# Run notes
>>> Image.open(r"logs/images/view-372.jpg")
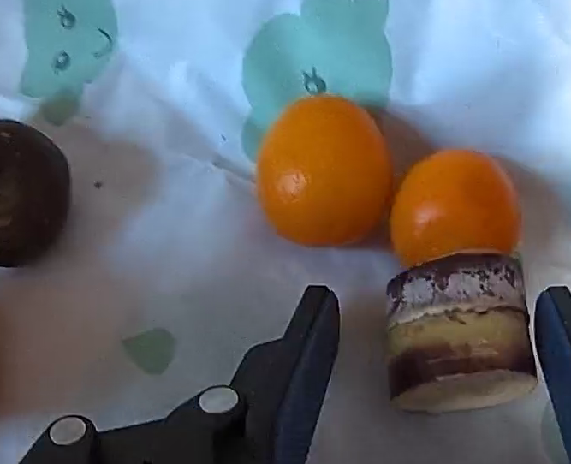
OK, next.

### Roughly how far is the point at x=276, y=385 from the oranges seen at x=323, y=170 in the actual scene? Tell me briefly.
Just about 2.4 inches.

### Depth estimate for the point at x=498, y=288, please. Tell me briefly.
4.1 inches or so.

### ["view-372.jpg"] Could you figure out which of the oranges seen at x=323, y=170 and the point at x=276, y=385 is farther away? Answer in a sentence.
The oranges seen at x=323, y=170 are the more distant one.

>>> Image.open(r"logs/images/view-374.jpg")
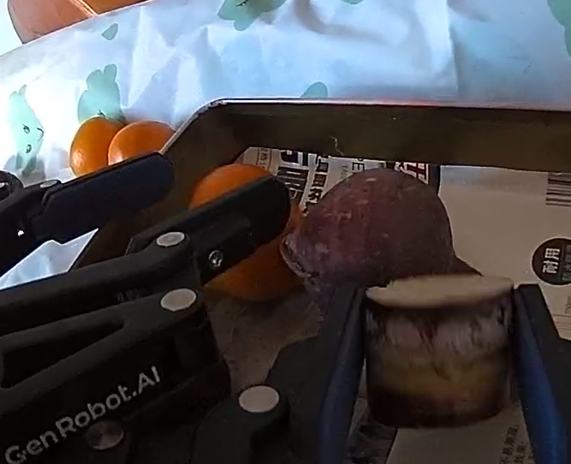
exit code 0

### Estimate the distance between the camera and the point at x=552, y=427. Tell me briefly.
2.7 inches, roughly.

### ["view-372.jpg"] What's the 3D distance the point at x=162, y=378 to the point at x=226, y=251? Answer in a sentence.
My estimate is 1.5 inches.

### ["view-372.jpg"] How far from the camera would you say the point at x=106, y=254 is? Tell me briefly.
5.6 inches from the camera.

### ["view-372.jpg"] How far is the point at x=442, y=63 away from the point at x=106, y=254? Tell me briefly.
Roughly 4.3 inches.

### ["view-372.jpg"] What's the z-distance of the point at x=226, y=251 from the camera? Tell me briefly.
Estimated at 5.6 inches.

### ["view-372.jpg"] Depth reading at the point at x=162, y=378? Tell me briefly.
Close to 4.9 inches.

